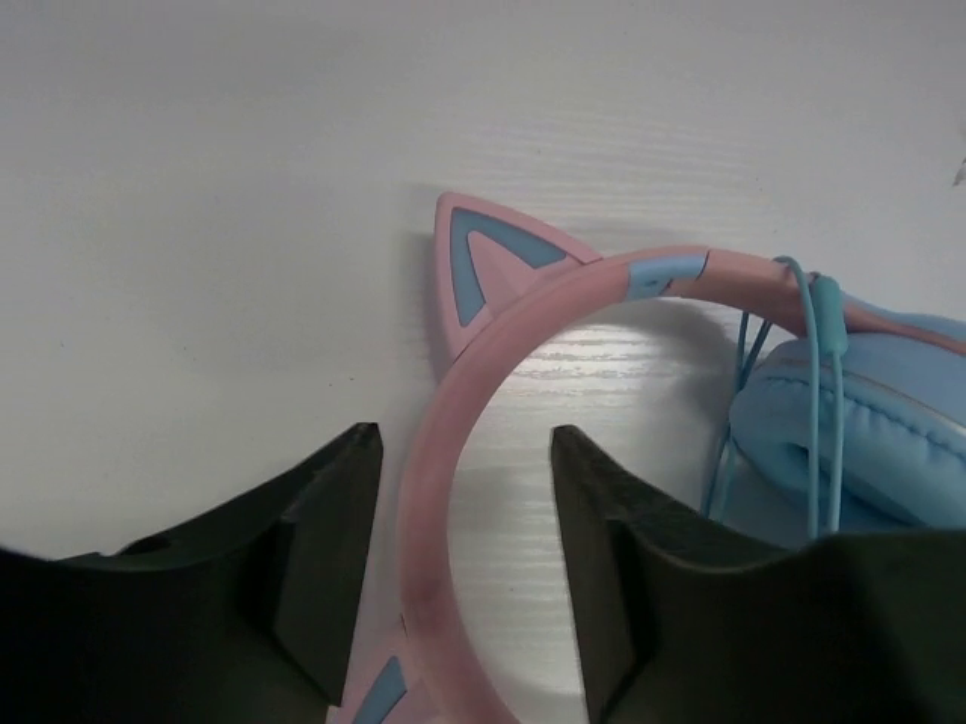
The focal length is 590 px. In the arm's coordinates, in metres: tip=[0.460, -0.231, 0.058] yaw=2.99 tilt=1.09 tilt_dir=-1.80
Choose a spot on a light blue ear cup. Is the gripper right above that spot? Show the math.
Light blue ear cup: at (903, 459)
Going straight down, the gripper lands at: (460, 438)
Offset right in the image ≈ 0.099 m
Offset up in the image ≈ -0.008 m
Image right, in the arm's axes = (cos(yaw), sin(yaw)) = (cos(2.99), sin(2.99)) = (-0.989, 0.151)
Image up, in the arm's axes = (-sin(yaw), cos(yaw)) = (-0.151, -0.989)
Move = offset right × image right + offset up × image up = 0.099 × (-0.989, 0.151) + (-0.008) × (-0.151, -0.989) = (-0.097, 0.023) m
Goal = tip + move = (0.460, -0.231) + (-0.097, 0.023) = (0.363, -0.208) m
Distance to move = √((-0.097)² + 0.023²) = 0.100 m
Lined up (within 0.02 m)? 0.100 ≥ 0.02, so no
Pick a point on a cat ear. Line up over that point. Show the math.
Cat ear: at (498, 255)
Going straight down, the gripper lands at: (460, 438)
Offset right in the image ≈ 0.010 m
Offset up in the image ≈ 0.050 m
Image right, in the arm's axes = (cos(yaw), sin(yaw)) = (cos(2.99), sin(2.99)) = (-0.989, 0.151)
Image up, in the arm's axes = (-sin(yaw), cos(yaw)) = (-0.151, -0.989)
Move = offset right × image right + offset up × image up = 0.010 × (-0.989, 0.151) + 0.050 × (-0.151, -0.989) = (-0.017, -0.048) m
Goal = tip + move = (0.460, -0.231) + (-0.017, -0.048) = (0.443, -0.279) m
Distance to move = √((-0.017)² + (-0.048)²) = 0.051 m
Already lined up (within 0.02 m)? 0.051 ≥ 0.02, so no
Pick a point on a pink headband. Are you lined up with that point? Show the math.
Pink headband: at (515, 279)
Going straight down, the gripper lands at: (460, 438)
Offset right in the image ≈ 0.015 m
Offset up in the image ≈ 0.043 m
Image right, in the arm's axes = (cos(yaw), sin(yaw)) = (cos(2.99), sin(2.99)) = (-0.989, 0.151)
Image up, in the arm's axes = (-sin(yaw), cos(yaw)) = (-0.151, -0.989)
Move = offset right × image right + offset up × image up = 0.015 × (-0.989, 0.151) + 0.043 × (-0.151, -0.989) = (-0.021, -0.040) m
Goal = tip + move = (0.460, -0.231) + (-0.021, -0.040) = (0.439, -0.271) m
Distance to move = √((-0.021)² + (-0.040)²) = 0.045 m
Lined up (within 0.02 m)? 0.045 ≥ 0.02, so no
